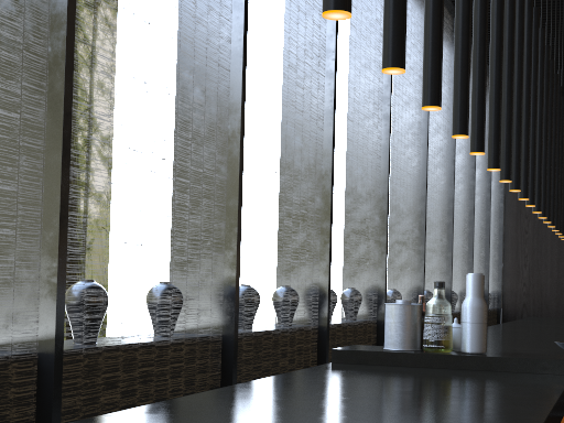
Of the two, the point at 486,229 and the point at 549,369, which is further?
the point at 486,229

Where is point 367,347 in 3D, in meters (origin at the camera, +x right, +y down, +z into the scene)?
(0.39, 0.61, 4.37)

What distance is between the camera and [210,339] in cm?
442

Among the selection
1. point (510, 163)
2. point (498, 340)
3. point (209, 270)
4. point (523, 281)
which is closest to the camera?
point (209, 270)

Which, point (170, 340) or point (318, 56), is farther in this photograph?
point (318, 56)

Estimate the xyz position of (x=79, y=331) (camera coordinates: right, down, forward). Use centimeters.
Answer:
(-73, 44, 357)

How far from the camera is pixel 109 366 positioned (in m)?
3.58

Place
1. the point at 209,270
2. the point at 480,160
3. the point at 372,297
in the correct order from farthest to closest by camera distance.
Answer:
the point at 480,160 > the point at 372,297 > the point at 209,270

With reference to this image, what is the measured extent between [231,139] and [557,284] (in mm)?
10580

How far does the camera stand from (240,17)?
4.64m

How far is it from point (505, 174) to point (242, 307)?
58.8 inches

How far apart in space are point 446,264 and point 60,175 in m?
7.50

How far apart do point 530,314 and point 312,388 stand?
11748 millimetres

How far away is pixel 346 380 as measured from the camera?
3.41m

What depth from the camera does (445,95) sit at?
34.0 feet

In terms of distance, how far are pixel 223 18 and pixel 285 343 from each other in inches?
71.5

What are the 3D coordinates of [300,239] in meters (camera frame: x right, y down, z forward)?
(0.11, 0.18, 6.04)

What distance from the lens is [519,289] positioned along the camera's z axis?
1435cm

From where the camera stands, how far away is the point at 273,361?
5208 millimetres

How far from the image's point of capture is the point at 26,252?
318 centimetres

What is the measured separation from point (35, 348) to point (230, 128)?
1.79 metres

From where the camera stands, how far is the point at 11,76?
10.7 ft

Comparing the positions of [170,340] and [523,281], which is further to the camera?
[523,281]
